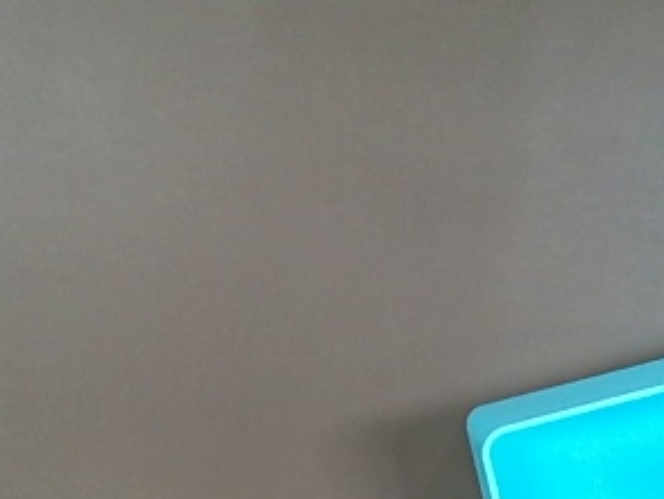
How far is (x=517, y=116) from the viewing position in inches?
22.23

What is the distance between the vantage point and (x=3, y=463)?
551 millimetres

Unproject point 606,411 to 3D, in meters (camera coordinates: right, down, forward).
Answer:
(0.178, 0.106, 0.567)

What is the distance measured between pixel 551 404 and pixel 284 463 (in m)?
0.175

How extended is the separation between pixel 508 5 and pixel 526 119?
69 millimetres

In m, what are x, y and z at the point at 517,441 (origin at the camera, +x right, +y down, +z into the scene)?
(0.121, 0.125, 0.565)

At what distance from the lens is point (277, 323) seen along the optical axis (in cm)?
55.9

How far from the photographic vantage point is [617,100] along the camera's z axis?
568 mm

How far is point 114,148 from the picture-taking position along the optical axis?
0.553 metres

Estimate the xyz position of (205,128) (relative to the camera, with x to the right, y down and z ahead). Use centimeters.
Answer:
(-7.9, -7.4, 55.5)

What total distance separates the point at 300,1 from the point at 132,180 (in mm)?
150

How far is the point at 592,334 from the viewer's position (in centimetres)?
56.8

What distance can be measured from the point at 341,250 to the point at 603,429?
0.681ft

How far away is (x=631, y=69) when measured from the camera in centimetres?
56.8

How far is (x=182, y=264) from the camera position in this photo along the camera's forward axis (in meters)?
0.555

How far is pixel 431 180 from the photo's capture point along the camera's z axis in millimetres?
562

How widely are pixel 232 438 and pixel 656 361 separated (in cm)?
27.8

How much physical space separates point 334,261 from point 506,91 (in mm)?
150
